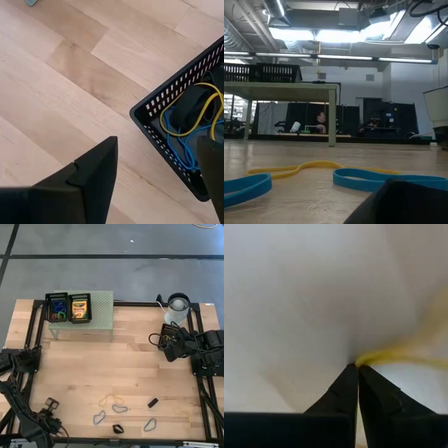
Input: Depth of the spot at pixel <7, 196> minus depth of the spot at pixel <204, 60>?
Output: -6.9 in
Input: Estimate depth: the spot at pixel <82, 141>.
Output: 10.5 in
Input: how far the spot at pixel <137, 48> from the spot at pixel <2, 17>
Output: 8.7 in
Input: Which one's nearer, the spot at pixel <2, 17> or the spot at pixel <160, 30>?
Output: the spot at pixel <160, 30>
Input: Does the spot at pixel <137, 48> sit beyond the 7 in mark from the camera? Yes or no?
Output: yes
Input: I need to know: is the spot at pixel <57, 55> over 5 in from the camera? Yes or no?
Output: yes
